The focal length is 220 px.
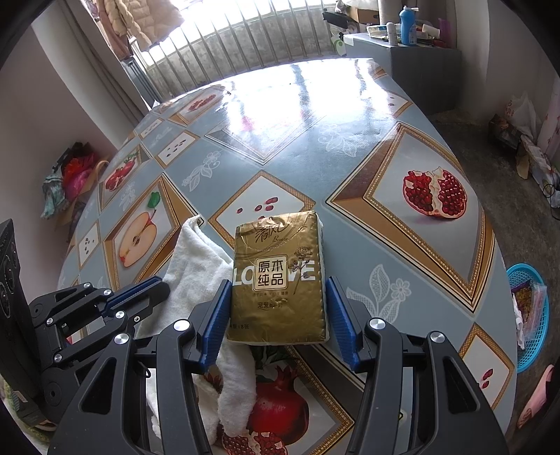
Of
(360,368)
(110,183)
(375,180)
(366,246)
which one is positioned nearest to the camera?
(360,368)

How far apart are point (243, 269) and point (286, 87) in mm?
293

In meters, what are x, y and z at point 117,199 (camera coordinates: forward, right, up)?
(0.271, -0.257, 0.051)

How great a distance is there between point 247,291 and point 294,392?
0.068 m

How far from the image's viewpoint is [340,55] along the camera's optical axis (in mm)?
1471

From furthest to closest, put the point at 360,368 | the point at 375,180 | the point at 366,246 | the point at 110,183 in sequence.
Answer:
the point at 110,183
the point at 375,180
the point at 366,246
the point at 360,368

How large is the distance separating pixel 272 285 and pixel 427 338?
0.078 metres

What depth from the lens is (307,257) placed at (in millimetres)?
109

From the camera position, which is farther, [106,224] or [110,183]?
[110,183]

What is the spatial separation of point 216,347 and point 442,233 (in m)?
0.154

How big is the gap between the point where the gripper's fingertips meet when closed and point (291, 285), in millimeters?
28

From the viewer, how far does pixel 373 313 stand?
11.0 centimetres

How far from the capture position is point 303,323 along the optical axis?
0.093 metres

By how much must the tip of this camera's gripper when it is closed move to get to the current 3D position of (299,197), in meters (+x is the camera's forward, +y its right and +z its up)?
(0.037, 0.016, 0.062)

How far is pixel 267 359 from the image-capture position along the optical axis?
4.49 inches

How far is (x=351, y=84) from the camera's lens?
0.241 metres

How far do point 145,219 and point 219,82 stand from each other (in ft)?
1.262

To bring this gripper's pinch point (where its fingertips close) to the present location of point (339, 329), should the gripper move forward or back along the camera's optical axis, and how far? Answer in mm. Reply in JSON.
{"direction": "back", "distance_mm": 43}

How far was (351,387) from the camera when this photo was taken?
9.2 centimetres

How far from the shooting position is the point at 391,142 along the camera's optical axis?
0.556 feet

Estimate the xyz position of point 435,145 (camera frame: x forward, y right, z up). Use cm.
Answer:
(15.5, 15.3, 8.3)

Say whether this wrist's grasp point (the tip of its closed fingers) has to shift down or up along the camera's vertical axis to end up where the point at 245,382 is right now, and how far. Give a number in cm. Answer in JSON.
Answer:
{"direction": "down", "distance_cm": 4.6}

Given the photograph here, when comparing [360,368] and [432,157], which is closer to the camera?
[360,368]

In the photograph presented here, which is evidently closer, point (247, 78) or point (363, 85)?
point (363, 85)

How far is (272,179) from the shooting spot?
0.184 meters

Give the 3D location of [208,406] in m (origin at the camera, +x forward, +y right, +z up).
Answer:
(0.096, -0.043, -0.110)

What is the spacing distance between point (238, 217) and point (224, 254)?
0.034 meters
